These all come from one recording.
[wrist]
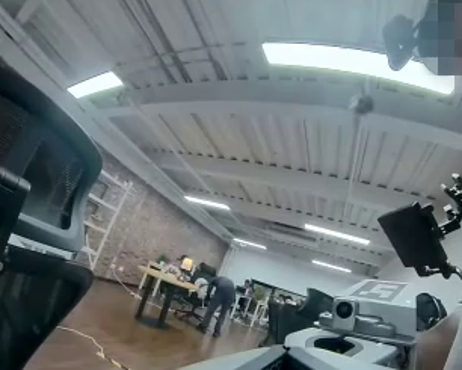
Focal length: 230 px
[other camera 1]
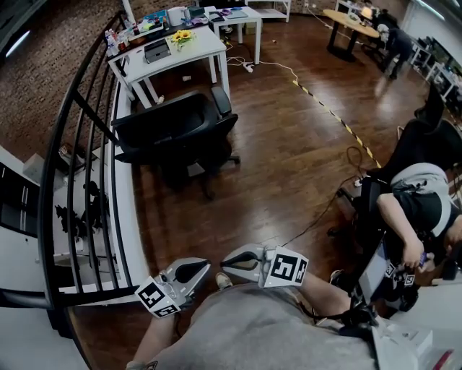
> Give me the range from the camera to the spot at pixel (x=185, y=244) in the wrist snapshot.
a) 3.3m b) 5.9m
b
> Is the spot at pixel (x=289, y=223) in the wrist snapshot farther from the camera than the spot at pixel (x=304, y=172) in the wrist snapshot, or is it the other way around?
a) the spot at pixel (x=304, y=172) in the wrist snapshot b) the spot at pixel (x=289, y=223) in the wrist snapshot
b
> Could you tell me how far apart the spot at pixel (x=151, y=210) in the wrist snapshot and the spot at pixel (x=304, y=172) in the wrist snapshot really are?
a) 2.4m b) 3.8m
b
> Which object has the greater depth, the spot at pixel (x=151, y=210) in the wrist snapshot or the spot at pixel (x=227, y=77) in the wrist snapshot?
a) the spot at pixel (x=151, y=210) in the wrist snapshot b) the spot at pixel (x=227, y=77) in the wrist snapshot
a
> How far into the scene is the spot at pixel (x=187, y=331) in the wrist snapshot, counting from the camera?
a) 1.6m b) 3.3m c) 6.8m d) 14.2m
b
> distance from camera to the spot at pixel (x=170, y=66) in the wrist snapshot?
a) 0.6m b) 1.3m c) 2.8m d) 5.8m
c
